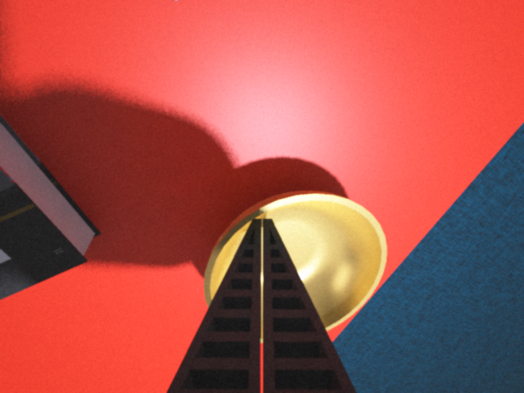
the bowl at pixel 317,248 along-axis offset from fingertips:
1cm
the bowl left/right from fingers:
3cm right
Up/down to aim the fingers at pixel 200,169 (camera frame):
up
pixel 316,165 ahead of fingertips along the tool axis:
2cm
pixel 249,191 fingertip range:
2cm
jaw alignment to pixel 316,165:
3cm right; 3cm up
